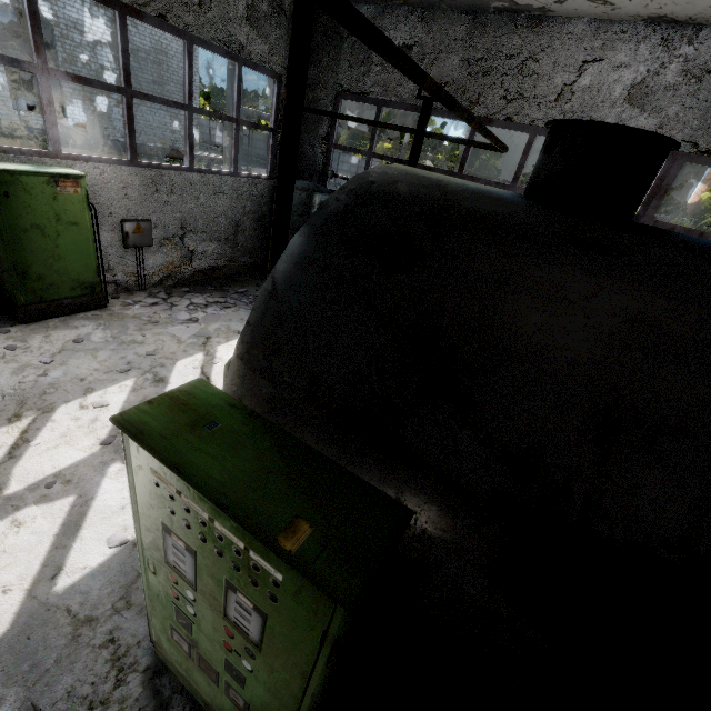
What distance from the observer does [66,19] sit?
22.0 metres

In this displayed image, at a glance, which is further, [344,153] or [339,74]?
[344,153]

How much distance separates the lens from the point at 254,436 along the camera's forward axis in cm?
173

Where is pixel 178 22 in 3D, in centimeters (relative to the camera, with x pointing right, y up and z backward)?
(-336, 631, -674)

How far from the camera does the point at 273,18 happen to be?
328 inches

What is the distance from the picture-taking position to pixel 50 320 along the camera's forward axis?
6.48 metres

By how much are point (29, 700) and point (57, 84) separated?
1407 inches

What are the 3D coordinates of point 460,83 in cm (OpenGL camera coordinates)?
(241, 623, -815)

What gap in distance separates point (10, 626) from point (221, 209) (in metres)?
8.82

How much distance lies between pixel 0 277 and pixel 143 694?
679cm

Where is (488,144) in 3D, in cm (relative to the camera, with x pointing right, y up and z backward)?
(288, 457, -771)

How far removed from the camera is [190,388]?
1.93m

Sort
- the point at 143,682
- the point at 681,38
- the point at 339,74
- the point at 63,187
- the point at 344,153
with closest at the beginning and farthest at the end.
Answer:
the point at 143,682, the point at 63,187, the point at 681,38, the point at 339,74, the point at 344,153

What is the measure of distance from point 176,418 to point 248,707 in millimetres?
1798

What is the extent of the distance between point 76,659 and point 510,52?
11.4 meters

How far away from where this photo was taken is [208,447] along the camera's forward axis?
1.61 m

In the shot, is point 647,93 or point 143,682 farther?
point 647,93

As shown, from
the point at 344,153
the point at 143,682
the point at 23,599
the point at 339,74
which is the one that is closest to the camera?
the point at 143,682

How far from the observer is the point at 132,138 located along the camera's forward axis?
6922mm

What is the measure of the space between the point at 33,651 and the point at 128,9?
8950 millimetres

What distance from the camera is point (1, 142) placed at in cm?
2002

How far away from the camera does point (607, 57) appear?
684 centimetres

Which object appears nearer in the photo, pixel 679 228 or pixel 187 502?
pixel 187 502
